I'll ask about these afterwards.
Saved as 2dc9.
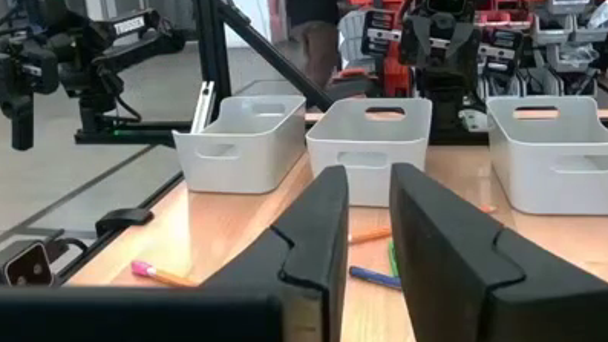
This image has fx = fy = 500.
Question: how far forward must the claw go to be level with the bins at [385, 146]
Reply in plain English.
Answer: The remaining forward travel before the fingers are even with the bins at [385, 146] is 391 millimeters.

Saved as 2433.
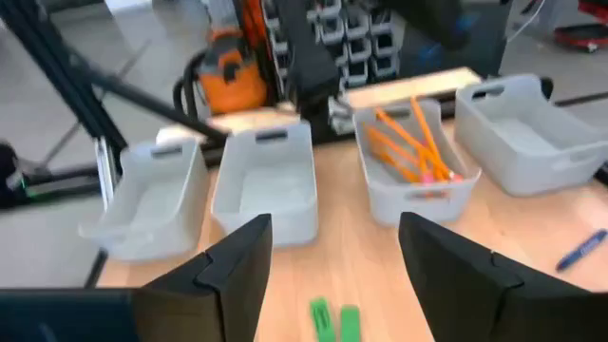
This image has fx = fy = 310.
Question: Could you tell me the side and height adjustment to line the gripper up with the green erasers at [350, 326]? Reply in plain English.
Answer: In its own frame, the gripper should go toward the green erasers at [350, 326] by 38 millimeters to the right and 215 millimeters down.

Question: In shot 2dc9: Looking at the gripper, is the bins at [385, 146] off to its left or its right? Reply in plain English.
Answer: To bring the tool in line with the bins at [385, 146], nudge it right.

